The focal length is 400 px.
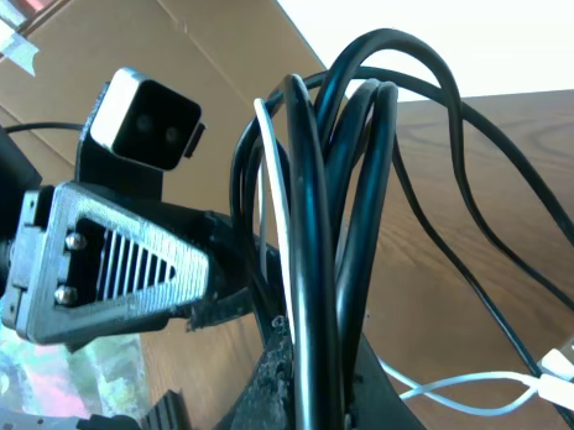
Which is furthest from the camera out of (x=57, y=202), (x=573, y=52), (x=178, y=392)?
(x=178, y=392)

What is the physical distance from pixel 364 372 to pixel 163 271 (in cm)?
9.9

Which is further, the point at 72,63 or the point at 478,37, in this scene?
the point at 72,63

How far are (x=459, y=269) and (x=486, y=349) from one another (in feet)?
0.31

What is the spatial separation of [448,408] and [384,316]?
144mm

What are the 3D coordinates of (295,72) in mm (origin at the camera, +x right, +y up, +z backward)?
(22, 364, -1016)

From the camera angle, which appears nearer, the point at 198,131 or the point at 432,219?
the point at 198,131

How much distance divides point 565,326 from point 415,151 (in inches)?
17.01

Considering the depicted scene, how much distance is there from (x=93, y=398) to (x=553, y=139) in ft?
3.57

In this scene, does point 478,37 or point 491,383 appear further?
point 478,37

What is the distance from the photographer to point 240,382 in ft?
1.96

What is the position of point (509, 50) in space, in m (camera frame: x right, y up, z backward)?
(0.336, 0.250, -0.582)

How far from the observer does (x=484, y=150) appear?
1.934 ft

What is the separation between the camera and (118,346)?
0.99m

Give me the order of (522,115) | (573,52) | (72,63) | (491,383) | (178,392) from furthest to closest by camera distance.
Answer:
(72,63) > (178,392) > (522,115) > (573,52) > (491,383)

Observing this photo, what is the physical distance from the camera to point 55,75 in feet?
2.73

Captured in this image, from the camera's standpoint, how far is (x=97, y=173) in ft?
0.69

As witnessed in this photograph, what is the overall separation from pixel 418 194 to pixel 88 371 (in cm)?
86.5

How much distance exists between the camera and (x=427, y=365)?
413 millimetres

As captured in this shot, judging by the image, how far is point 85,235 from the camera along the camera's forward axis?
0.538ft

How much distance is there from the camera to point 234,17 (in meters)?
0.94

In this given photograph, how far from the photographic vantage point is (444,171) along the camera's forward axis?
61.9 centimetres

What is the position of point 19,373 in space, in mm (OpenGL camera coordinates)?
(-593, -353, -922)
